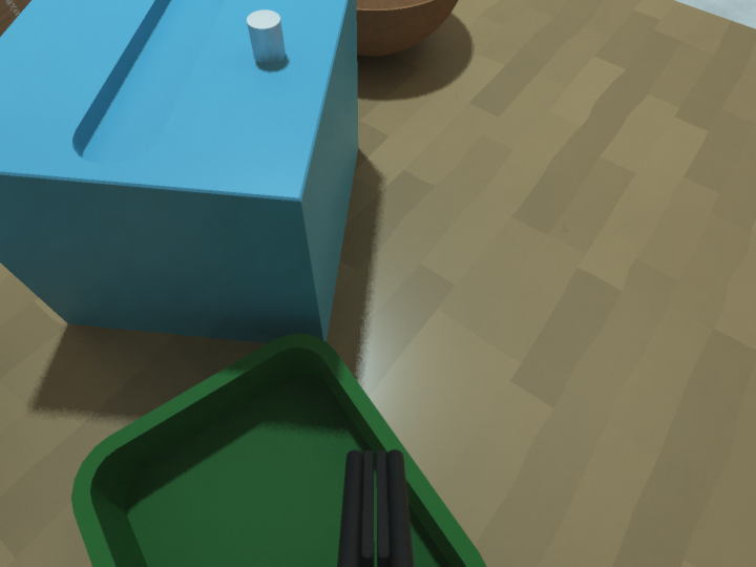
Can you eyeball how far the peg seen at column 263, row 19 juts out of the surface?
1.0cm
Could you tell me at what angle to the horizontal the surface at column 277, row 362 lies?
90 degrees
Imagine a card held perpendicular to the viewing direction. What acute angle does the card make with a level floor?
32 degrees
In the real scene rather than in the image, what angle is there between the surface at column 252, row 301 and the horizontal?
90 degrees
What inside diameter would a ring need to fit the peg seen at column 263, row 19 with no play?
0.8cm
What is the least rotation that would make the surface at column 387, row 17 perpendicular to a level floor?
3 degrees
